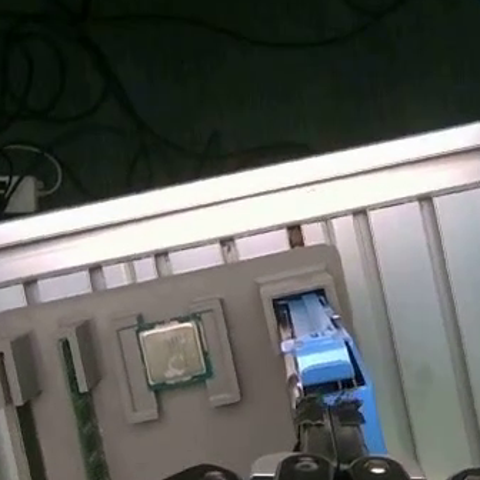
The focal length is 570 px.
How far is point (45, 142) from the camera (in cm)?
114.9
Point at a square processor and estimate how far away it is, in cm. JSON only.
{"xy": [173, 347], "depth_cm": 31.1}
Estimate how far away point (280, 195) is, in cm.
33.3
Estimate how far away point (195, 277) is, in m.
0.33
